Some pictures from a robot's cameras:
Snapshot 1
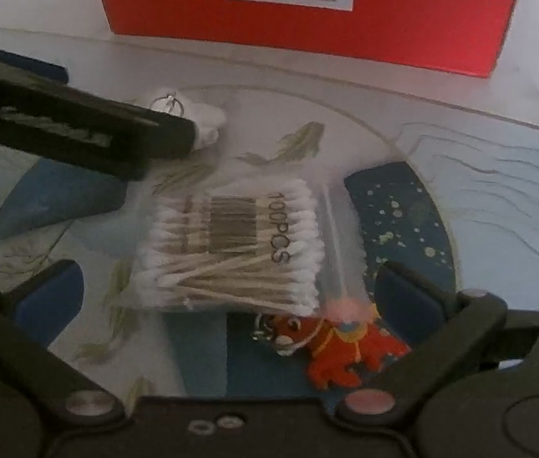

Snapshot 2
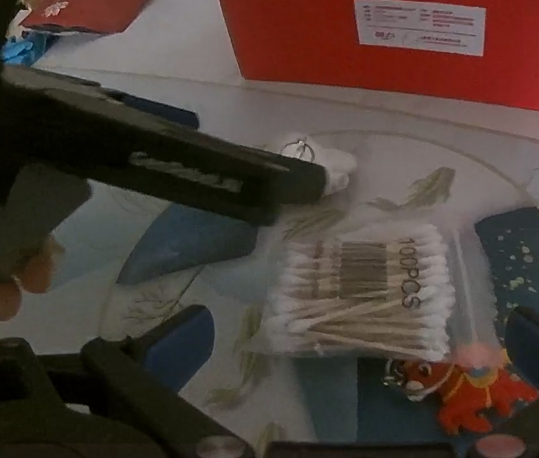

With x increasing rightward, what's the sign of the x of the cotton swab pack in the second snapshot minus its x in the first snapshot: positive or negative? positive
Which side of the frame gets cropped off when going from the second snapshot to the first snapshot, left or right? left
